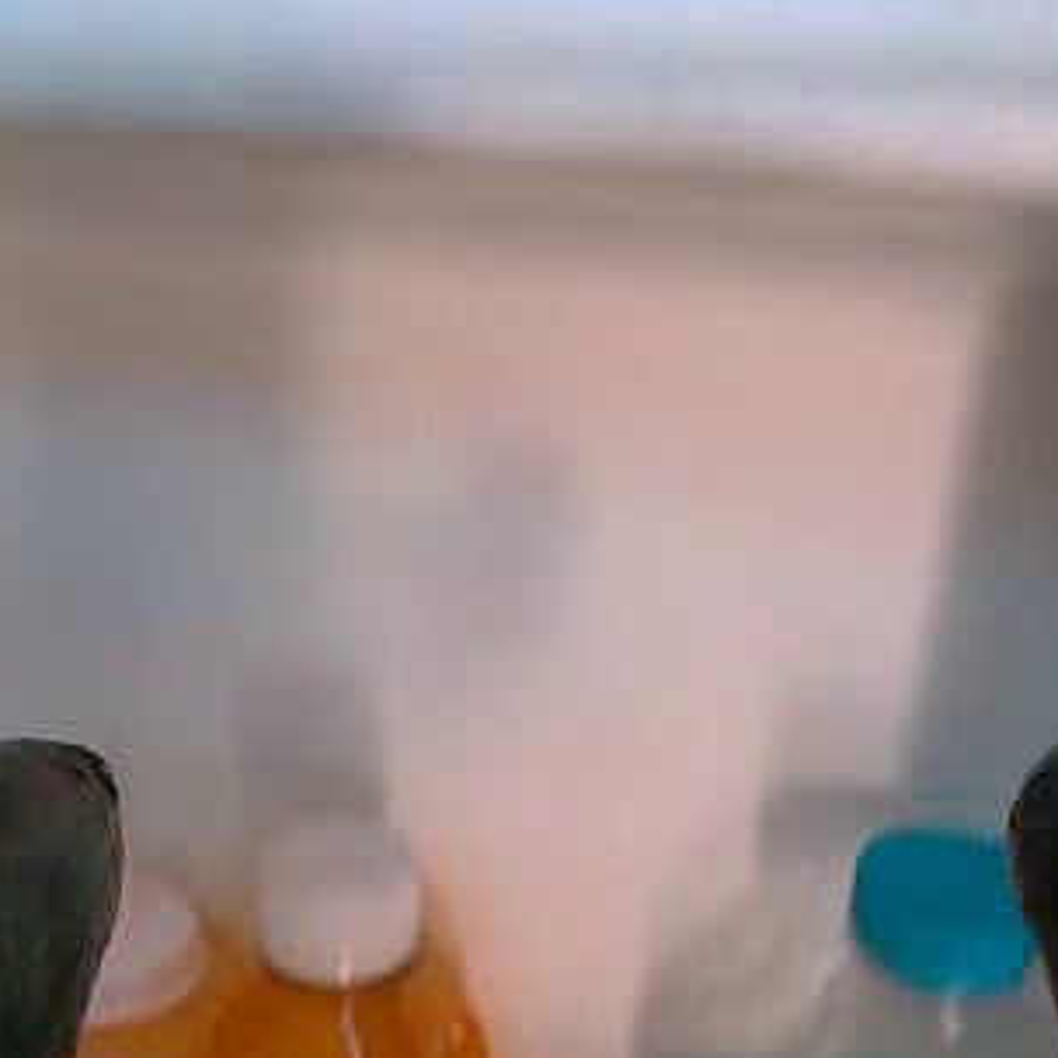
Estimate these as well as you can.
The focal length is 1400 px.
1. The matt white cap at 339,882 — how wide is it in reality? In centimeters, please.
3.0
